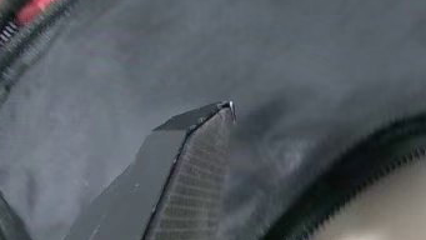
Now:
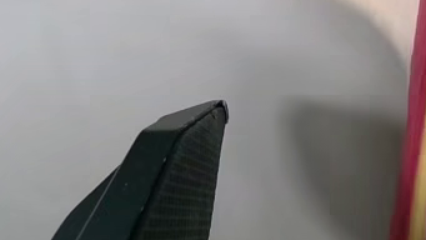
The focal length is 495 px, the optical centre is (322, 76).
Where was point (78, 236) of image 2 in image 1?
on the gripper
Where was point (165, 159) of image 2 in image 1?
on the gripper
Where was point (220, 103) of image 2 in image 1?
on the gripper
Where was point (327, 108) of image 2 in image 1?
out of view
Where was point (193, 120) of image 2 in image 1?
on the gripper
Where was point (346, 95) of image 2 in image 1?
out of view
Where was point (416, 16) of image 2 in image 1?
out of view
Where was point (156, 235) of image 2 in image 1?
on the gripper
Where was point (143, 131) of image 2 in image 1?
on the gripper
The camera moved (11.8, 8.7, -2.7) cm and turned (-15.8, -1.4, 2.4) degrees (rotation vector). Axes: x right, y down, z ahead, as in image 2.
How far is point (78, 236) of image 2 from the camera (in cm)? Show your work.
Same point in image 1: it moves with the camera, so can't triangulate
Depth by eye ≈ 6.1 cm
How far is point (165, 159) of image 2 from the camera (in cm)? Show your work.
Same point in image 1: it moves with the camera, so can't triangulate
Depth by eye ≈ 7.2 cm
